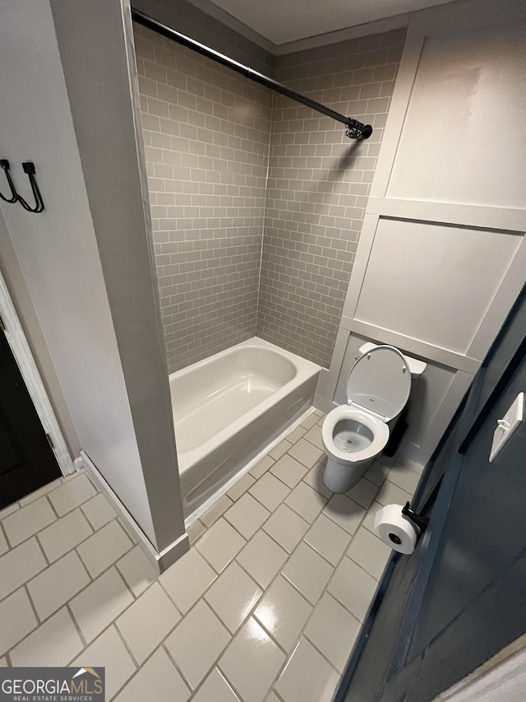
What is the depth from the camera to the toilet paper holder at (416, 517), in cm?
93.1
